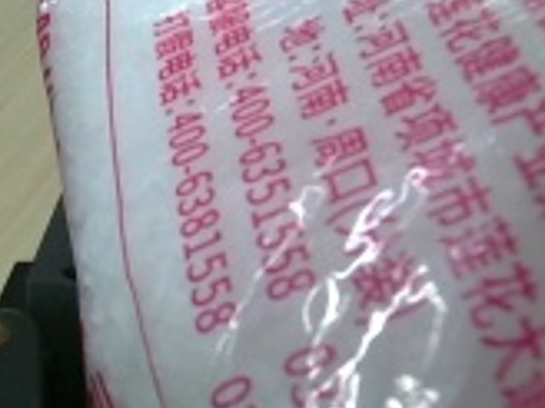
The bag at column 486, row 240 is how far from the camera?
It's 0.046m away.
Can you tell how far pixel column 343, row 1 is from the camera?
Depth: 0.058m.
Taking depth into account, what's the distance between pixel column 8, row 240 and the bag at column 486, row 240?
Approximately 0.284m.
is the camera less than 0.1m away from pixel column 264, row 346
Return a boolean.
true
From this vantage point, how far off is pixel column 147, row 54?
Somewhere near 0.060m.
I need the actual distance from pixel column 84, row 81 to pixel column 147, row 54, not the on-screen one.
Roughly 0.006m.
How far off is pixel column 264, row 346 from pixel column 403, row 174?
Best guess: 0.015m.
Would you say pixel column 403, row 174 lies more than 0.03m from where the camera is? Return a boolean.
true
